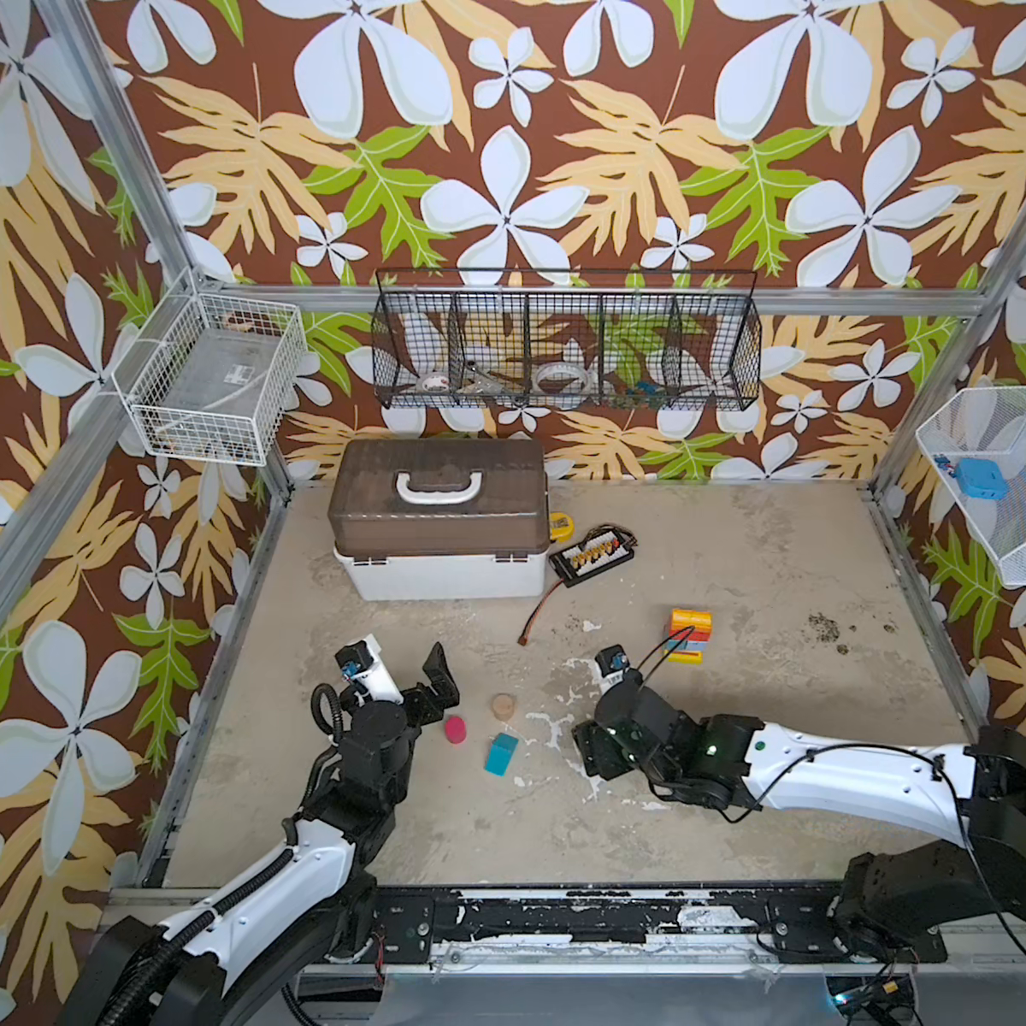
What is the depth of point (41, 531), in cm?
63.6
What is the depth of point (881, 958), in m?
0.657
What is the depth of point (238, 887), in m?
0.514
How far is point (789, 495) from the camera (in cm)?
122.1
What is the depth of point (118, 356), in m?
0.796
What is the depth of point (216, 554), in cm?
104.3
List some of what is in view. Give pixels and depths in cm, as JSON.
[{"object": "red black cable", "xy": [525, 638], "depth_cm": 101.2}, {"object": "black charging board", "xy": [605, 546], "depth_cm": 111.0}, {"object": "teal triangular block", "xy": [498, 751], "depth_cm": 88.6}, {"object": "brown lid white toolbox", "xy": [445, 519], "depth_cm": 89.1}, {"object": "blue object in basket", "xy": [977, 479], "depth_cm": 87.1}, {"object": "black base rail", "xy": [716, 924], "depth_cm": 76.5}]
